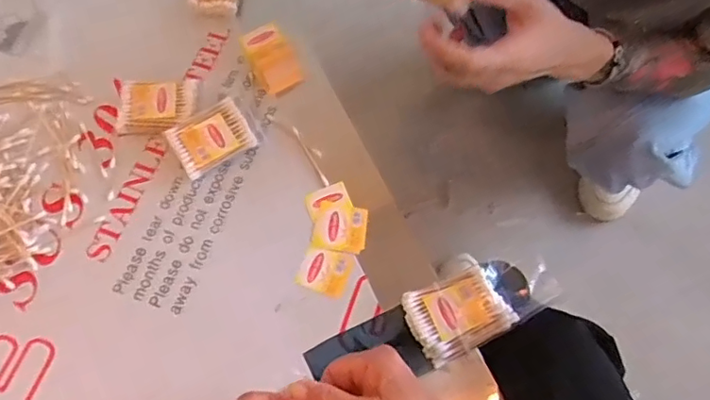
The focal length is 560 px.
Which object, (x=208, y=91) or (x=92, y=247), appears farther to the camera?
(x=208, y=91)

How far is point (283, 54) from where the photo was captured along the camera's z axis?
563mm

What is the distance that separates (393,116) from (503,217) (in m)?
0.34

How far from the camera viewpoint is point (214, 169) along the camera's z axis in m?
0.54

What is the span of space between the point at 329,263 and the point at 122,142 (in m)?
0.24

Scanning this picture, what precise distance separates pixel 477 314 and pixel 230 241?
22.9 cm

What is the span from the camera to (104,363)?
477 millimetres

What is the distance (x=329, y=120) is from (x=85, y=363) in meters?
0.31

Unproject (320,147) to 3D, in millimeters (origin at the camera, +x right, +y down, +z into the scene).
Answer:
(-34, -51, 541)

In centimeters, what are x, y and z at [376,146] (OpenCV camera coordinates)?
(5.3, -13.3, 138.9)

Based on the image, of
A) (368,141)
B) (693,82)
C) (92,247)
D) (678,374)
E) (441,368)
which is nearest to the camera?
(441,368)

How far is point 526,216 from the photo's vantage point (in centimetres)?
122.4

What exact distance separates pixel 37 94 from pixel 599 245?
1.02 m

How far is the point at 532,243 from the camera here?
1243mm

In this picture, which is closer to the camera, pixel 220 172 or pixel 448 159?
pixel 220 172

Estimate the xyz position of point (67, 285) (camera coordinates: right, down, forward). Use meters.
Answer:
(-0.258, 0.077, 0.498)

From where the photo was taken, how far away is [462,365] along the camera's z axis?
460 mm

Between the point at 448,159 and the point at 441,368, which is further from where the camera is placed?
the point at 448,159

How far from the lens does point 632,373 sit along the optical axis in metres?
1.16

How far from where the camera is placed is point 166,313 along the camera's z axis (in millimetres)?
487

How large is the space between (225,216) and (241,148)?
0.219ft

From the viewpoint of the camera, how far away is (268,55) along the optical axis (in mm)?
562

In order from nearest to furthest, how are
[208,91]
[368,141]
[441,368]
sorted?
[441,368]
[208,91]
[368,141]
